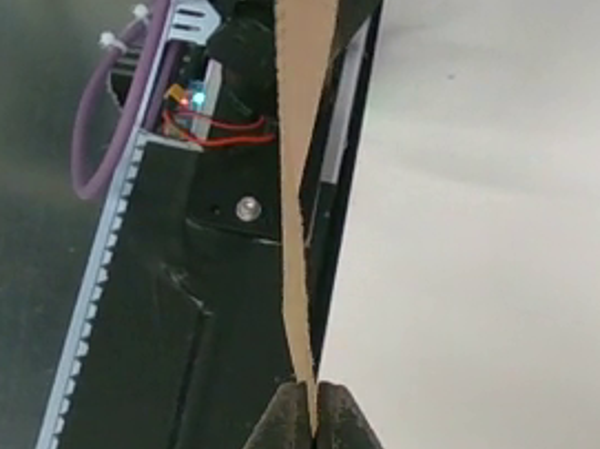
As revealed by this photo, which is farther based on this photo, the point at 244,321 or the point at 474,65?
the point at 474,65

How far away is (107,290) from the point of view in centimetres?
48.9

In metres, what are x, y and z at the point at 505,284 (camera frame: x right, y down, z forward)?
(0.118, 0.034, 0.491)

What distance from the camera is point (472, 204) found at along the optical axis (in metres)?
0.51

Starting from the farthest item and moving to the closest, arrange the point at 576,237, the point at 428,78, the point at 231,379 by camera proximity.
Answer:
the point at 428,78 > the point at 576,237 > the point at 231,379

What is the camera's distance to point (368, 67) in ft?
1.80

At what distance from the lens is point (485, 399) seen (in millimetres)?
466

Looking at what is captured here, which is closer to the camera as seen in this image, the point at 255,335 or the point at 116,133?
the point at 255,335

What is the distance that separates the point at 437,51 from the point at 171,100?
16.7 centimetres

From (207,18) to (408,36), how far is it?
0.417 feet

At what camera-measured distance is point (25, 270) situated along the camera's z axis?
0.49 metres

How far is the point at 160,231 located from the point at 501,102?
0.724 ft

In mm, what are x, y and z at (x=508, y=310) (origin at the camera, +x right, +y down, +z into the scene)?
(118, 49, 486)

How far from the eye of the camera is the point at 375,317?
48.5 centimetres

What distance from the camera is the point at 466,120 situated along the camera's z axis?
1.744 feet

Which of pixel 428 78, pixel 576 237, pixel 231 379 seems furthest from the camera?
pixel 428 78

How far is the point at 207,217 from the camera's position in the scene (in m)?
0.50

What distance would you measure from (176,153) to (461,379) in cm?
21.1

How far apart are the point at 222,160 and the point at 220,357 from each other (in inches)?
4.61

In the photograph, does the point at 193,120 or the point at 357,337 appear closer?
the point at 357,337

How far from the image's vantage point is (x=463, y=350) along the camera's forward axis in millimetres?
477

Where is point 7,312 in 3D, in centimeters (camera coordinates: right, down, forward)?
(-16.3, 5.0, 48.4)

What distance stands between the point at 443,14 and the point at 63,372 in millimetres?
320
